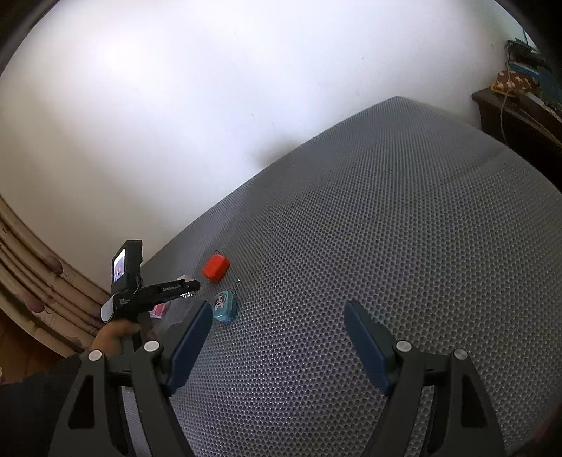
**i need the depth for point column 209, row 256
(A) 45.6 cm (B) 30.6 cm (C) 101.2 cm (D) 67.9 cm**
A

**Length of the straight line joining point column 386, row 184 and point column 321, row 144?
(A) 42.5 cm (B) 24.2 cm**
B

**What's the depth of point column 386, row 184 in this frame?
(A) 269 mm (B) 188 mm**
A

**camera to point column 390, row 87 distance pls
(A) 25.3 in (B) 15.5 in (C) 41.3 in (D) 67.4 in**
B

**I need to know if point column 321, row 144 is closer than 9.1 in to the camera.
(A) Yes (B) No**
B

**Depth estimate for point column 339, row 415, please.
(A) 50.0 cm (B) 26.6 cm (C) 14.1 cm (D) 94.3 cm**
C

